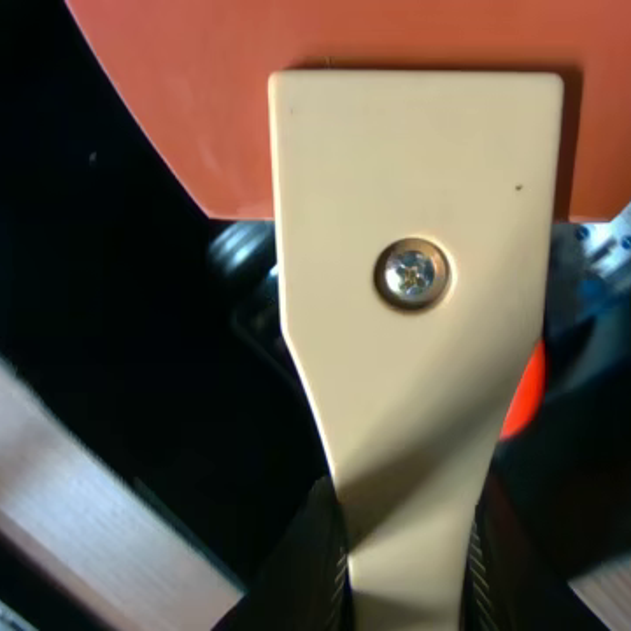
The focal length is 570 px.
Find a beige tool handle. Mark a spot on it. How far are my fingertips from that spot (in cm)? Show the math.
Where the fingertips would meet: at (398, 522), depth ≈ 9.5 cm
Beige tool handle: at (414, 151), depth ≈ 6.6 cm
Forward = object depth − fingertip depth = 6.6 − 9.5 = -2.9 cm
Right of the fingertips ≈ 0.2 cm
Down from the fingertips ≈ -5.4 cm
Distance = √(forward² + right² + down²) = √((-2.9)² + 0.2² + (-5.4)²) = 6.1 cm
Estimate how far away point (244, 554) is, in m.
0.157
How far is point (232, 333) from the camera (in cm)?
20.5
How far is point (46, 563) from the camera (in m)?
0.292
